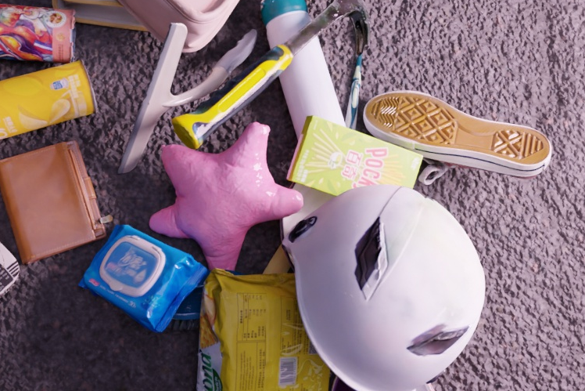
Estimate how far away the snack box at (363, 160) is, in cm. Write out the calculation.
Edges: (296, 146), (413, 187)
Actual size ≈ 15.4 cm
Size in the image = sqrt((413 - 296)^2 + (187 - 146)^2) = 124 px
Focal length ≈ 720 px
Distance = focal length * actual size / size in the image = 720 * 15.4 / 124 = 89.4 cm
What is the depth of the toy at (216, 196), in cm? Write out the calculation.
Edges: (157, 211), (298, 211)
Actual size ≈ 17.2 cm
Size in the image = 298 - 157 = 141 px
Distance = focal length * actual size / size in the image = 720 * 17.2 / 141 = 87.8 cm
